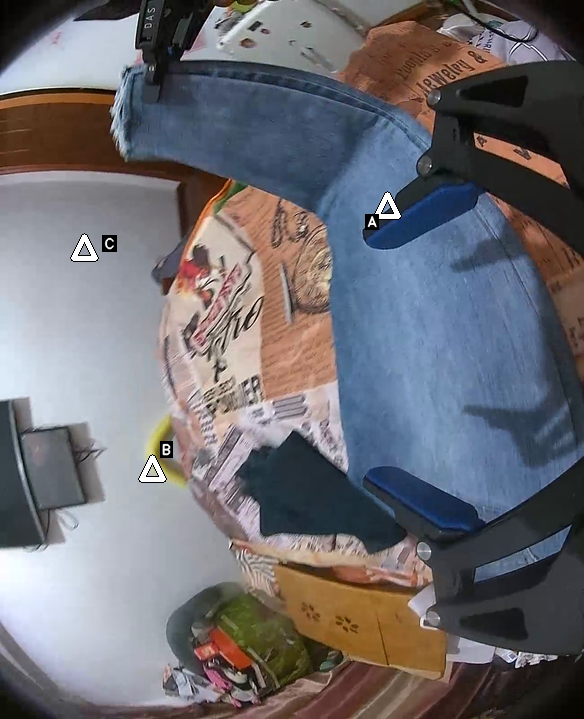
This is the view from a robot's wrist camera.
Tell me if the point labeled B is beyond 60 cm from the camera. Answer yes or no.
Yes.

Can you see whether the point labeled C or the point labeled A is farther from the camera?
point labeled C

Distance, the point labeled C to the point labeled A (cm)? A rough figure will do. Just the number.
194

